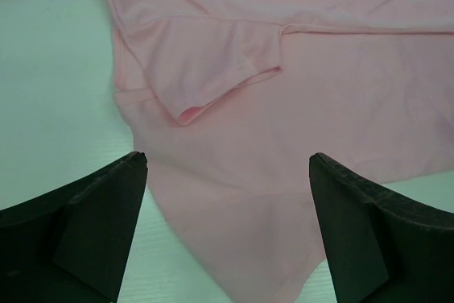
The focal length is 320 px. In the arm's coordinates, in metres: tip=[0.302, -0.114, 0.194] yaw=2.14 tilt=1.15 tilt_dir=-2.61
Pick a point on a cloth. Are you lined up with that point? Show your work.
Cloth: at (269, 52)
Going straight down, the gripper lands at: (221, 184)
Offset right in the picture ≈ 0.051 m
Offset up in the picture ≈ 0.144 m
Picture right, in the arm's axes = (cos(yaw), sin(yaw)) = (cos(2.14), sin(2.14)) = (-0.539, 0.842)
Picture up, in the arm's axes = (-sin(yaw), cos(yaw)) = (-0.842, -0.539)
Move = offset right * picture right + offset up * picture up = 0.051 * (-0.539, 0.842) + 0.144 * (-0.842, -0.539) = (-0.149, -0.035) m
New position = tip + move = (0.302, -0.114) + (-0.149, -0.035) = (0.153, -0.149) m
Length of the move = sqrt((-0.149)^2 + (-0.035)^2) = 0.153 m
Lined up (within 0.02 m)? 0.153 >= 0.02, so no
